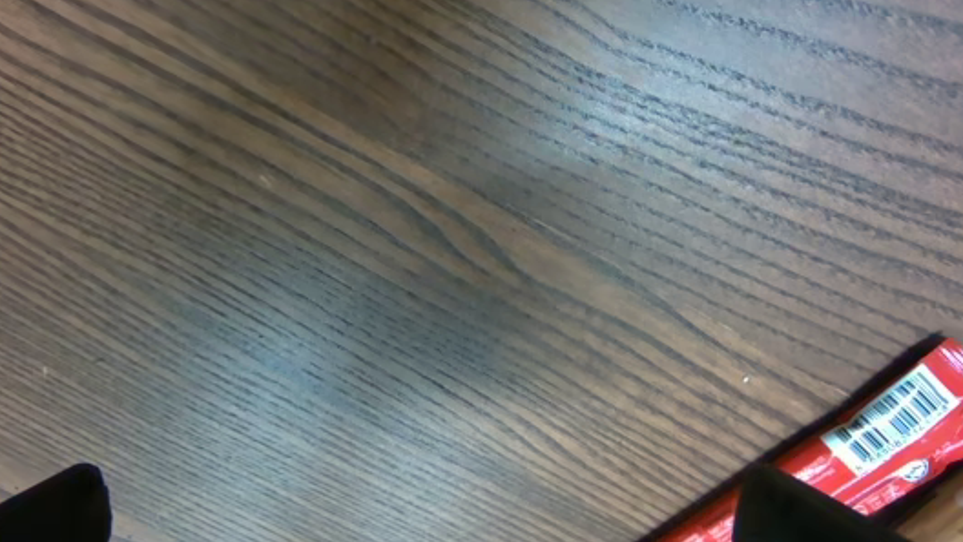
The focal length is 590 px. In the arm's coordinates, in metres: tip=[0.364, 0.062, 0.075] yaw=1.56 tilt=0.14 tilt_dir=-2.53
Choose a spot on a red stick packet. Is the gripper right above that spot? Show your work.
Red stick packet: pixel (918, 429)
Where the gripper would land: (432, 309)
Error right in the picture ≈ 0.137 m
Error up in the picture ≈ -0.026 m
Picture right, in the arm's axes = (cos(yaw), sin(yaw)) = (cos(1.56), sin(1.56)) = (0.011, 1.000)
Picture up, in the arm's axes = (-sin(yaw), cos(yaw)) = (-1.000, 0.011)
Move = error right × picture right + error up × picture up = 0.137 × (0.011, 1.000) + (-0.026) × (-1.000, 0.011) = (0.028, 0.137) m
New position = tip + move = (0.364, 0.062) + (0.028, 0.137) = (0.392, 0.199) m
Distance to move = √(0.028² + 0.137²) = 0.140 m
Lined up (within 0.02 m)? 0.140 ≥ 0.02, so no
